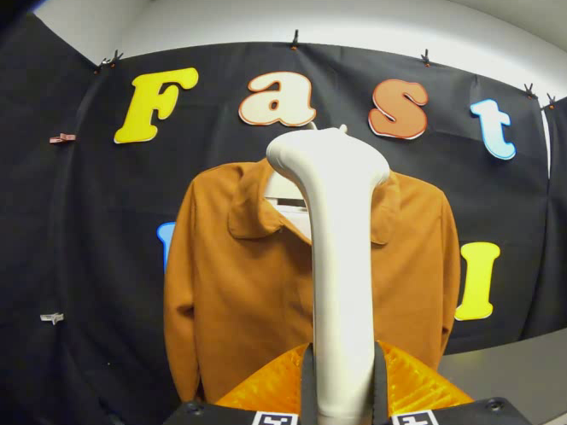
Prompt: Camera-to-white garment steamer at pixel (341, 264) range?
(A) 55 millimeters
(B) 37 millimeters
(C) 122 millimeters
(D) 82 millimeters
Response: C

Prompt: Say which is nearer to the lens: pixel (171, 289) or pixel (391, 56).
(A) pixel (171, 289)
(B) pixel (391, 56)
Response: A

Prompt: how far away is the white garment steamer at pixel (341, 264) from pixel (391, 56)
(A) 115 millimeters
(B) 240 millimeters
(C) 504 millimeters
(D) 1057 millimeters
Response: D

